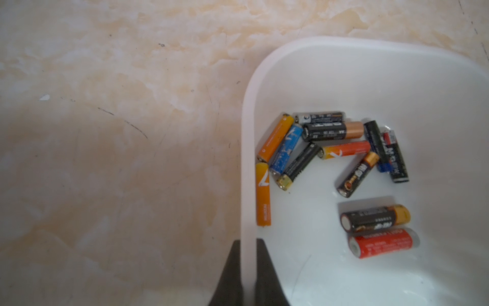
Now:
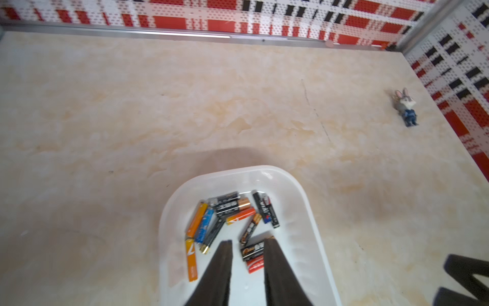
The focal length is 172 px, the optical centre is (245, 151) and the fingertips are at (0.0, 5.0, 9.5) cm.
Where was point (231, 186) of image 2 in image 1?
[335, 98]
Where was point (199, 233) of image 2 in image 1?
[278, 158]
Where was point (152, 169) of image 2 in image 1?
[218, 55]
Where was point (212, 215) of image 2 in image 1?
[299, 138]
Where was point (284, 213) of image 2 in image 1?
[418, 164]
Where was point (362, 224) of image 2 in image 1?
out of view
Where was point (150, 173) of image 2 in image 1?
[216, 60]
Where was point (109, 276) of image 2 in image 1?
[149, 184]
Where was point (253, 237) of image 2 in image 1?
[363, 198]
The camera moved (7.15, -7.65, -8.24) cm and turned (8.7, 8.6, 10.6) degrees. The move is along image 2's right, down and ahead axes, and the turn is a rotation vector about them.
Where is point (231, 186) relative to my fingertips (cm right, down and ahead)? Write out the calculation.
Match in image 1: (335, 98)
Lens distortion: small
Without the rotation = (335, 98) rotated by (-8.7, -8.6, -10.6) degrees = (294, 116)
Shift in y = 116 - 186 = -70 px
Pixels from centre = 116 - 151 = -35 px
Depth = (focal length × move down - pixels from centre × move ahead) / shift = (172 × (-7.65) - (-35) × (-8.24)) / (-70) = (-1315.8 - 288.4) / (-70) = -1604.2 / (-70) = 22.9 cm
Right of the camera ≈ -1.9 cm
Down from the camera ≈ 4.4 cm
From the fingertips = (right, down, depth) - fingertips = (-1.9, 4.4, 22.9) - (0.0, 5.0, 9.5) = (-1.9, -0.6, 13.4) cm
Between the fingers? no
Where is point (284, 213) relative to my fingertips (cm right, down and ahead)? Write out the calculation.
Match in image 1: (418, 164)
Lens distortion: small
Without the rotation = (418, 164) rotated by (-8.7, -8.6, -10.6) degrees = (376, 161)
Shift in x = 376 - 284 = 92 px
Pixels from centre = 376 - 245 = 131 px
Depth = (focal length × move right - pixels from centre × move ahead) / shift = (172 × 7.15 - 131 × (-8.24)) / 92 = (1229.8 - (-1079.44)) / 92 = 2309.24 / 92 = 25.1 cm
Right of the camera ≈ 5.7 cm
Down from the camera ≈ 8.6 cm
From the fingertips = (right, down, depth) - fingertips = (5.7, 8.6, 25.1) - (0.0, 5.0, 9.5) = (5.7, 3.6, 15.6) cm
Between the fingers? no
